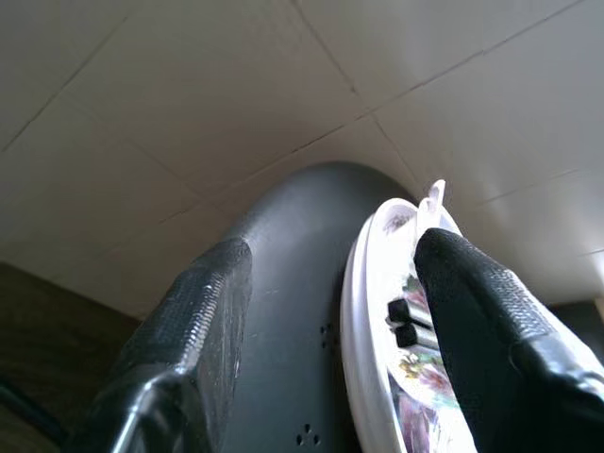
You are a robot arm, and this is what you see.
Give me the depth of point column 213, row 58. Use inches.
13.2 in.
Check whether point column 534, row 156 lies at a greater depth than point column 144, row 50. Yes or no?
Yes.
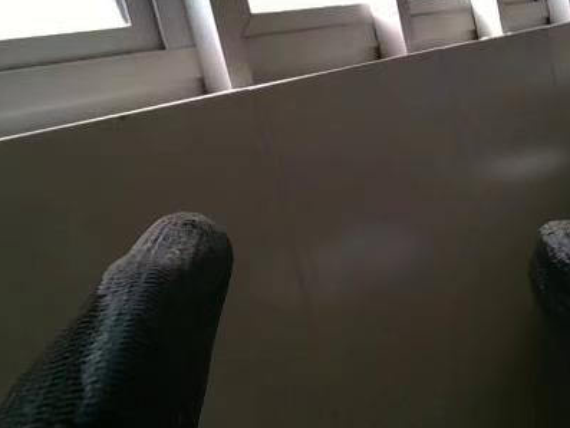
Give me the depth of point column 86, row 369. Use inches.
2.5 in.
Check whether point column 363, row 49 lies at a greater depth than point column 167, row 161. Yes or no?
Yes.
